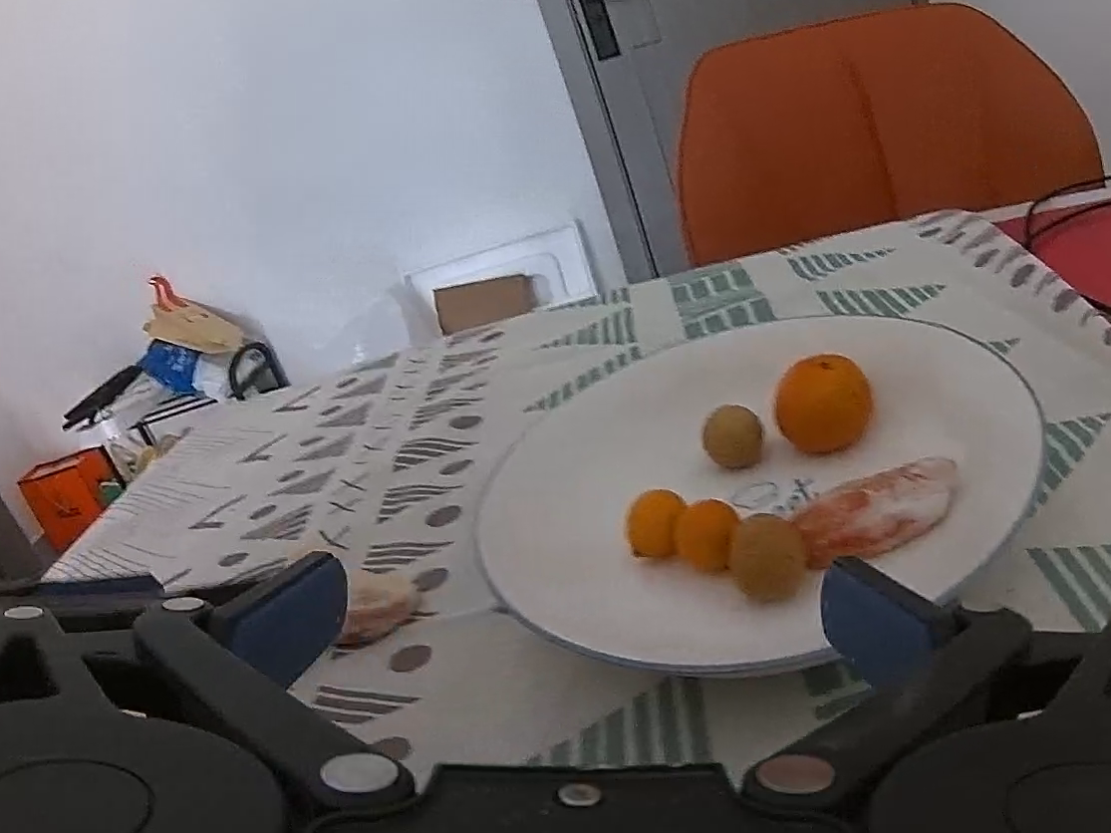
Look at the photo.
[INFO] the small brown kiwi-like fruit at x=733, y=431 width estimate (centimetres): 2.6
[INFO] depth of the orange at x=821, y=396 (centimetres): 28.2
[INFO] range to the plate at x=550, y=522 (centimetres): 28.1
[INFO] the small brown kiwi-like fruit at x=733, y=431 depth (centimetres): 29.9
